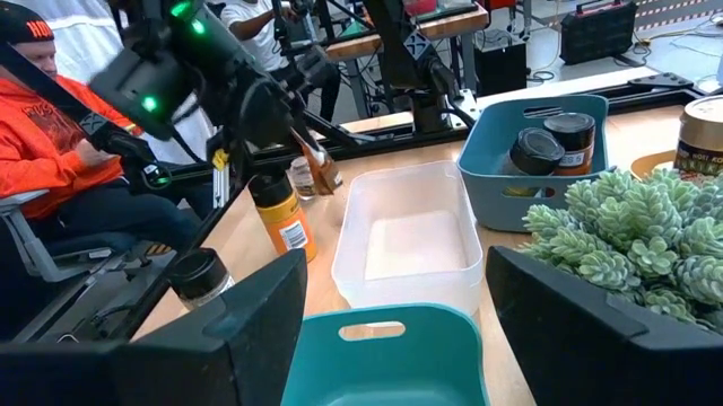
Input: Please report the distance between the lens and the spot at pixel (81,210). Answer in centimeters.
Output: Its depth is about 136.7 centimeters.
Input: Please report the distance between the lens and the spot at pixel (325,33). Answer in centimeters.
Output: Its depth is about 204.8 centimeters.
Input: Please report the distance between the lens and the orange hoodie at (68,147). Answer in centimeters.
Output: Its depth is about 140.0 centimeters.
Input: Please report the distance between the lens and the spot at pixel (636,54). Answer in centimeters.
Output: Its depth is about 298.8 centimeters.
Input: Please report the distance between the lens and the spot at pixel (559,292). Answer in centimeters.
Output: Its depth is about 7.3 centimeters.
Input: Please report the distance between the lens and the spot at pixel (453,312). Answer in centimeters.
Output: Its depth is about 22.9 centimeters.
